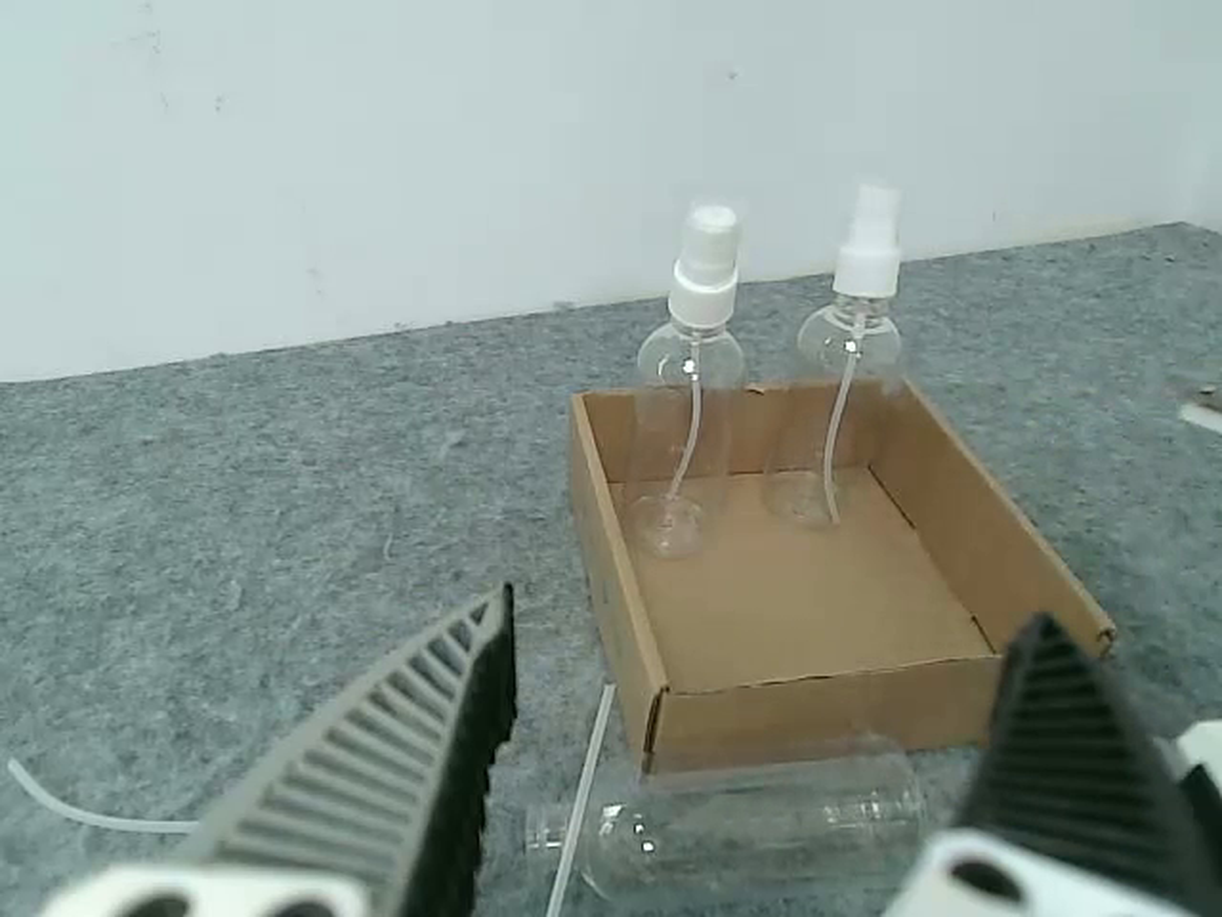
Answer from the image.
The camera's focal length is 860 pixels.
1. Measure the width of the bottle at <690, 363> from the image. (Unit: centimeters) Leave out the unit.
4.4
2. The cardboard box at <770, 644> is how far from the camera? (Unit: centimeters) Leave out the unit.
36.0
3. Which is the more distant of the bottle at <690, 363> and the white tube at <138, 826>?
bottle
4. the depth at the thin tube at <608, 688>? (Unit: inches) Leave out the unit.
13.0
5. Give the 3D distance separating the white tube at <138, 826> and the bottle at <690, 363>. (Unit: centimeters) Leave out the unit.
25.1
